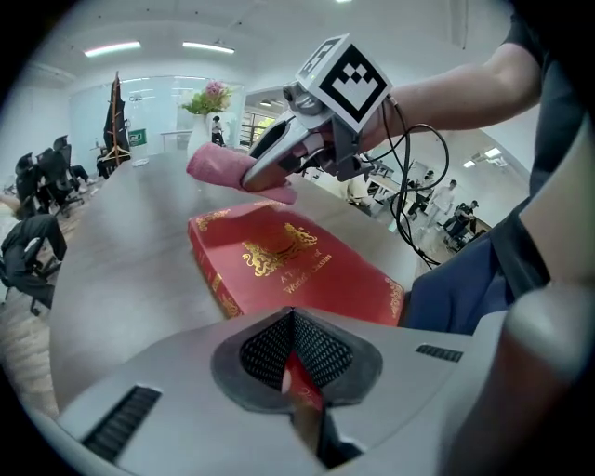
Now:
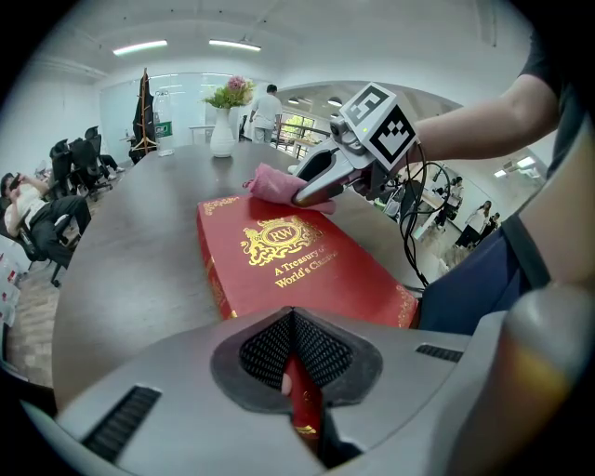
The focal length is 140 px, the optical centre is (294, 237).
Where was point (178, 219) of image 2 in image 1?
[165, 235]
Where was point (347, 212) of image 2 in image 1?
[332, 215]
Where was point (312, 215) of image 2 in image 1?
[302, 221]
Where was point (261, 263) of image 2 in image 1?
[266, 273]
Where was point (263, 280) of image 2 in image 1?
[271, 289]
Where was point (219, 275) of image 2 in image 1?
[230, 290]
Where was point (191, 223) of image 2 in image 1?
[180, 238]
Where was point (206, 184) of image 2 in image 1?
[188, 195]
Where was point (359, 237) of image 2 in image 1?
[344, 237]
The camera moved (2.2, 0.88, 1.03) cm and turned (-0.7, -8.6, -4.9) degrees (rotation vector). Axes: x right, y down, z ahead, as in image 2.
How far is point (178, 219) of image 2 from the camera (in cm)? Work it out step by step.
Match in image 1: (165, 235)
Lens distortion: too large to triangulate
Depth: about 20.9 cm
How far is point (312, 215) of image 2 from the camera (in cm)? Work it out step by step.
Match in image 1: (302, 221)
Lens distortion: small
Without the rotation = (302, 221) rotated by (0.7, 8.6, 4.9) degrees = (325, 221)
Disparity in x = 325 - 312 = 13 px
Pixels from centre = 325 - 294 = 31 px
Depth = (focal length * move right - pixels from centre * move ahead) / disparity = (140 * 2.2 - 31 * 1.03) / 13 = (308 - 31.93) / 13 = 276.07 / 13 = 21.2 cm
